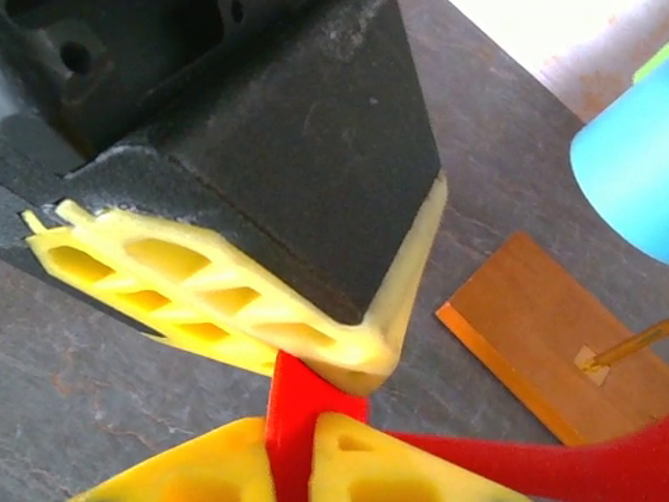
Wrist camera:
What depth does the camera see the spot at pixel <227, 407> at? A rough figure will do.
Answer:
The depth is 32 cm.
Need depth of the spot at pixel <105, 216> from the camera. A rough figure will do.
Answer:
About 6 cm from the camera.
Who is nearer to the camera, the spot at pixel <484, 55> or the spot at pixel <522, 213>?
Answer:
Pretty sure it's the spot at pixel <522, 213>.
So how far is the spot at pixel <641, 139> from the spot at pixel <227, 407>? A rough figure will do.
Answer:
They're about 25 cm apart.
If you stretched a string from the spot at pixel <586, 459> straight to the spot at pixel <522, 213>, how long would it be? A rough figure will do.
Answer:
The distance is about 43 cm.
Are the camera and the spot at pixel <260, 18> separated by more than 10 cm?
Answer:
Nope
